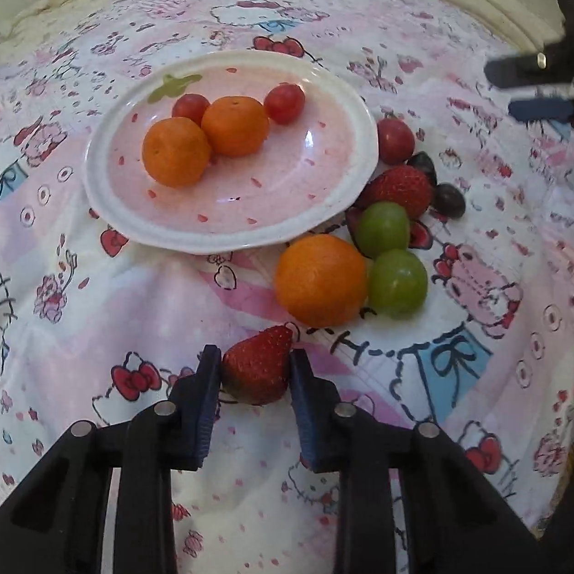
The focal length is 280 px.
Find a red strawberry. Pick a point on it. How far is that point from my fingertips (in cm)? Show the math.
Where the fingertips would meet: at (253, 358), depth ≈ 13.1 cm
Red strawberry: at (255, 370), depth ≈ 10.8 cm
Forward = object depth − fingertip depth = 10.8 − 13.1 = -2.3 cm
Right of the fingertips ≈ 0.1 cm
Down from the fingertips ≈ -0.1 cm
Straight-line distance = √(forward² + right² + down²) = √((-2.3)² + 0.1² + (-0.1)²) = 2.3 cm
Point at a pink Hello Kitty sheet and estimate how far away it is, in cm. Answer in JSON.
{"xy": [36, 320], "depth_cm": 13.2}
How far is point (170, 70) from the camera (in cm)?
18.3
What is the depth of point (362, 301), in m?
0.119
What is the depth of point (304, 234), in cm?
14.7
